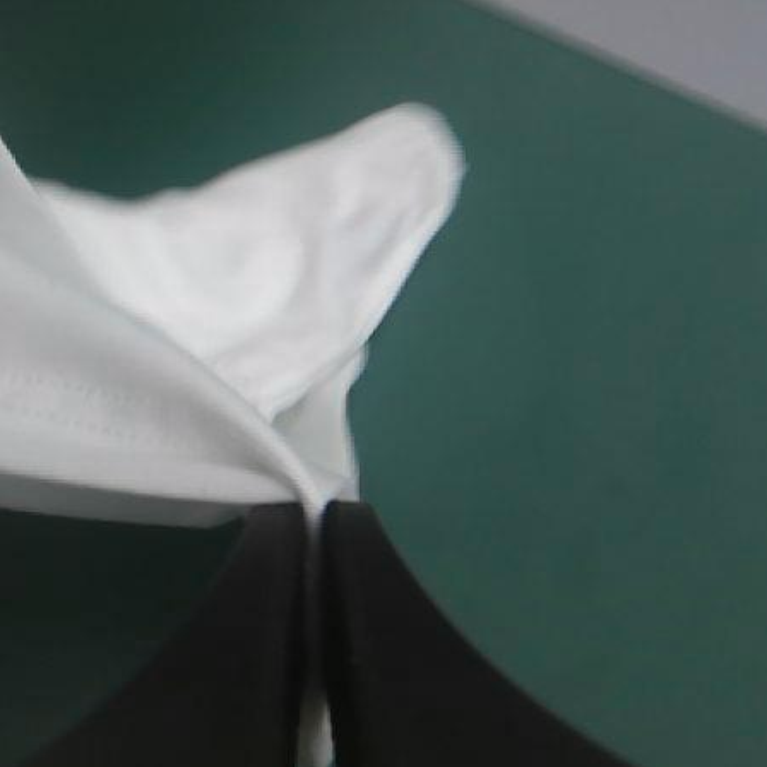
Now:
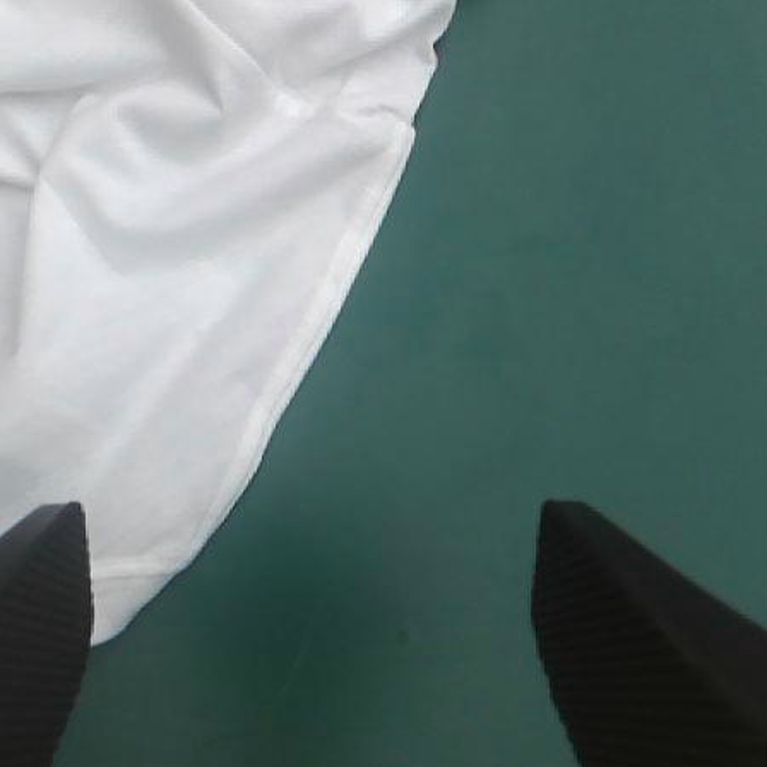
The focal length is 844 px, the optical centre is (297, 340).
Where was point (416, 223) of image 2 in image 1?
[541, 439]
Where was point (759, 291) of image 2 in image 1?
out of view
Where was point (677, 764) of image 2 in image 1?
on the gripper
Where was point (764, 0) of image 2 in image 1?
out of view
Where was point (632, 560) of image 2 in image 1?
on the gripper
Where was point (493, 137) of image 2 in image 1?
[604, 378]
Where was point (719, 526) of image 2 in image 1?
out of view
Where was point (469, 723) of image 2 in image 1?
out of view
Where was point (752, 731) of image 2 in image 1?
on the gripper
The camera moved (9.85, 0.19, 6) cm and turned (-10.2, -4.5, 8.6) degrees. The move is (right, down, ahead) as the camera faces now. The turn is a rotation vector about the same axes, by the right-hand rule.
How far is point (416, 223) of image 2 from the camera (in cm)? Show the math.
Match in image 1: (541, 439)
Lens distortion: small
Corrected for the turn = (541, 439) rotated by (10.2, 4.5, -8.6) degrees = (615, 246)
Parallax in x = 615 − 416 = 199 px
Pixels from centre = 615 − 297 = 318 px
Depth = (focal length × move right − pixels from centre × move ahead) / parallax = (844 × 9.85 − 318 × 6) / 199 = (8313.4 − 1908) / 199 = 6405.4 / 199 = 32.2 cm
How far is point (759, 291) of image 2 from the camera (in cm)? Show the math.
Match in image 1: out of view, so can't triangulate
Depth by eye ≈ 31.8 cm
